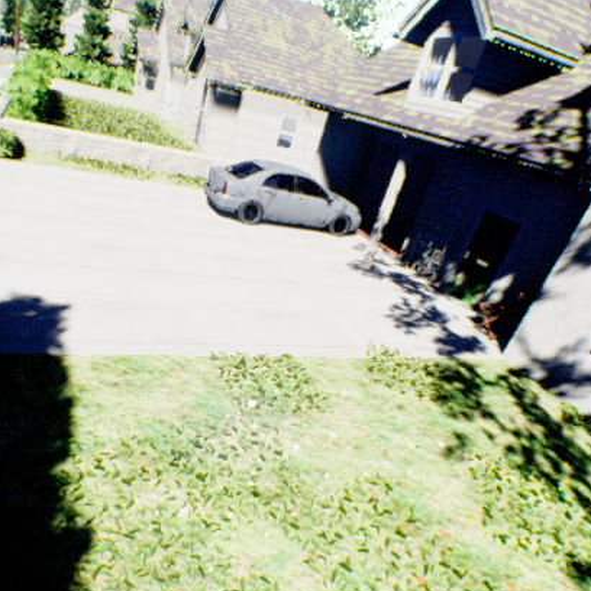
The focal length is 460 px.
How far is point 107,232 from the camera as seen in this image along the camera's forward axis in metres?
9.70

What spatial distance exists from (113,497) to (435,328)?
7.67 metres

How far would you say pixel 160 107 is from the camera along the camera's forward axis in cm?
3660

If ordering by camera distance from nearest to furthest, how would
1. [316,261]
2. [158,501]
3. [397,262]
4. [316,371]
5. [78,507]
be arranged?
[78,507] < [158,501] < [316,371] < [316,261] < [397,262]

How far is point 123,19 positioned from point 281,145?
51.7 metres

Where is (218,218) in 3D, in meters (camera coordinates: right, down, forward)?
(-2.26, -2.17, 13.10)

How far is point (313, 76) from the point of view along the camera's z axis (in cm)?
2379

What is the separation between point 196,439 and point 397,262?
10203 millimetres

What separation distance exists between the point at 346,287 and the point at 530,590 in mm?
6980

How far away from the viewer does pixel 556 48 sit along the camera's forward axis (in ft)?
36.2

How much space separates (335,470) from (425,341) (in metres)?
4.65

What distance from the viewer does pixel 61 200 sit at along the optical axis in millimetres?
10741

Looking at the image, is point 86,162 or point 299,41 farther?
point 299,41

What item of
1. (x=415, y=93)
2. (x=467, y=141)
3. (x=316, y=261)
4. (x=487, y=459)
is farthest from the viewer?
(x=415, y=93)

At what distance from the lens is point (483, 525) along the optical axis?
515cm

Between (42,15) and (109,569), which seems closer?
(109,569)

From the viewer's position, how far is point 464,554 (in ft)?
15.4

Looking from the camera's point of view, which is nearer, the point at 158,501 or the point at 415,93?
the point at 158,501

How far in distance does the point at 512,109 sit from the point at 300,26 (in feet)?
58.1

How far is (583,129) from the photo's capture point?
9.40 m

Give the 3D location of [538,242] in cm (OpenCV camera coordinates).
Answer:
(498, -107, 1066)

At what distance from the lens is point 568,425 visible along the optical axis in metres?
7.89

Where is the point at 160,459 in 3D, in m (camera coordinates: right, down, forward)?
(-1.39, 1.68, 4.49)
